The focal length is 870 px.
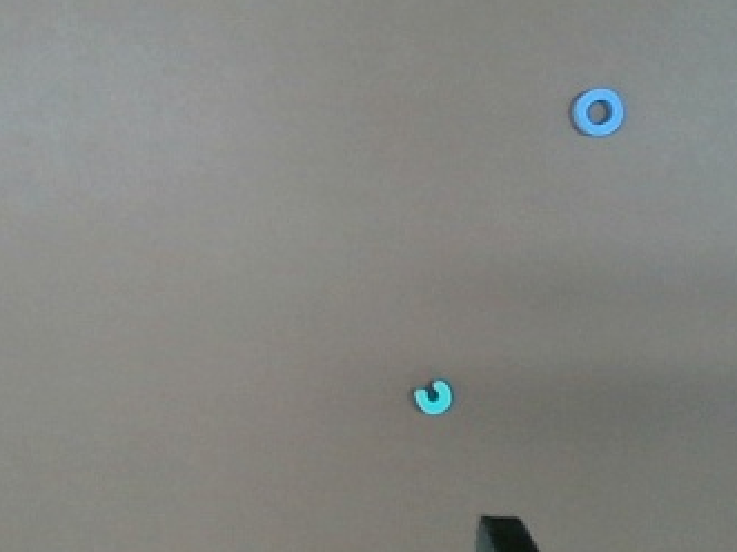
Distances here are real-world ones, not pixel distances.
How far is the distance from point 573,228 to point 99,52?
1.190 ft

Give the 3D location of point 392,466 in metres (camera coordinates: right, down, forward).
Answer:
(0.016, 0.138, 0.644)

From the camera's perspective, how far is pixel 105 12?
593mm

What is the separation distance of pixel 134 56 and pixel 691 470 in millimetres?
503

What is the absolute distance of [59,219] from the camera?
60.7 centimetres

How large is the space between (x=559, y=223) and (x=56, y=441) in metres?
0.400

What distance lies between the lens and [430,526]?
0.651m

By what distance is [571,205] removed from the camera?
0.632 metres

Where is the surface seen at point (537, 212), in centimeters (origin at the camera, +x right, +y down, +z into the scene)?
(11.9, -4.6, 63.1)

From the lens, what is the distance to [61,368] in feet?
2.030

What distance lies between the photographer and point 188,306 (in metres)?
0.620

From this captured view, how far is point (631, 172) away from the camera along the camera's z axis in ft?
2.073

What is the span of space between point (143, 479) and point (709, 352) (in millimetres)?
422

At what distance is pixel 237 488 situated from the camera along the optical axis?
638 mm

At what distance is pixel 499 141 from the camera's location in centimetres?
62.3

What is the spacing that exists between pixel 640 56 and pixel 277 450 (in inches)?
15.09

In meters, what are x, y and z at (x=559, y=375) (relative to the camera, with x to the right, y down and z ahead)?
(0.137, 0.071, 0.646)

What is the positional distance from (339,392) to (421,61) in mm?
246
